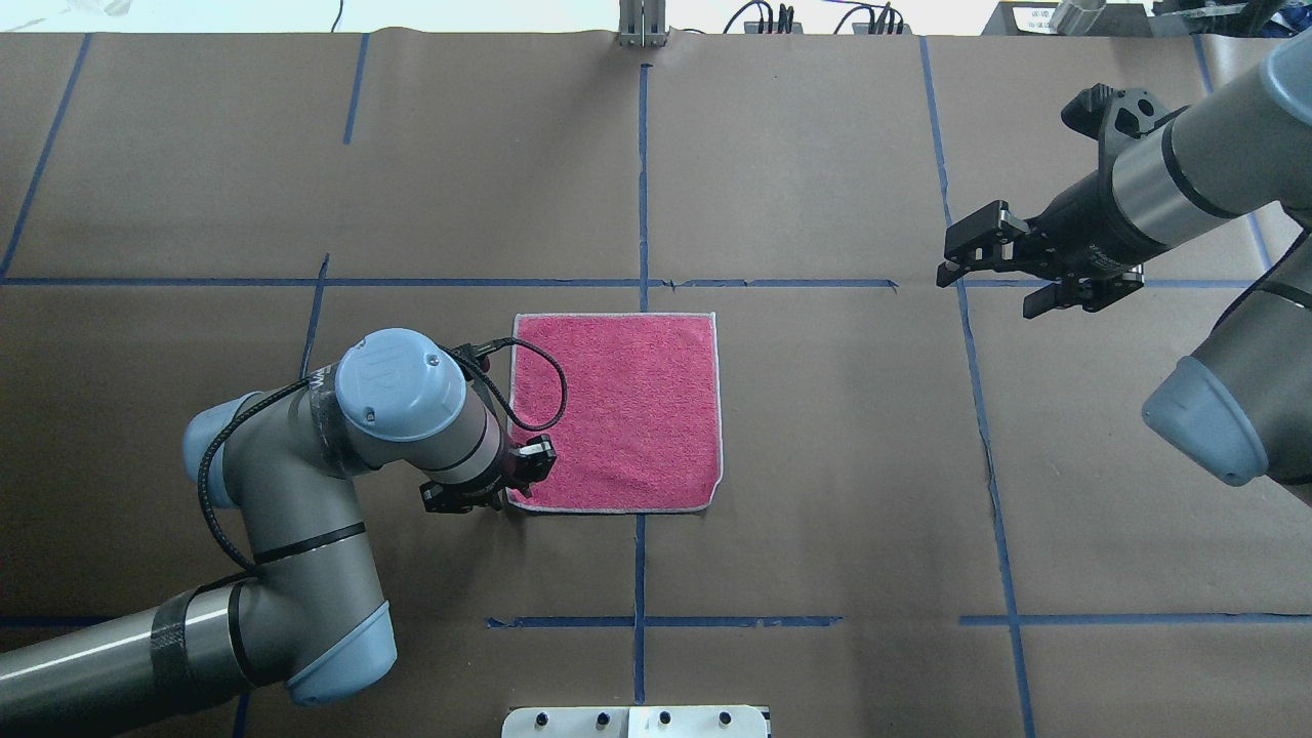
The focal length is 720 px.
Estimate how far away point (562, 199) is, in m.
0.94
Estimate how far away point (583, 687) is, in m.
0.73
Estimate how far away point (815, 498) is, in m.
0.80
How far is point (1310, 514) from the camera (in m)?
0.80
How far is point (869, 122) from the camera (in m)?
0.98
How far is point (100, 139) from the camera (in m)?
0.97
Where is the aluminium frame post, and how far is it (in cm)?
(642, 24), 99.2 cm
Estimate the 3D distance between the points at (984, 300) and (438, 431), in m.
0.69
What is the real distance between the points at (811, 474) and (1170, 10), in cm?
102.4
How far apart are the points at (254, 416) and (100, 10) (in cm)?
112.2
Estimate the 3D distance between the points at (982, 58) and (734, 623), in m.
0.85
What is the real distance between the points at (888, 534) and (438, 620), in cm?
49.4
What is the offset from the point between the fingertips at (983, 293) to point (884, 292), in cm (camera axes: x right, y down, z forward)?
-1.6, -2.6, 23.9
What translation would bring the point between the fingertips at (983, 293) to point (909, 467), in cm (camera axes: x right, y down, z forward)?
-1.1, 18.2, 16.3
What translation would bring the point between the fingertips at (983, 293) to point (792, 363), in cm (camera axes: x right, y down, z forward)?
-13.7, 6.2, 20.2
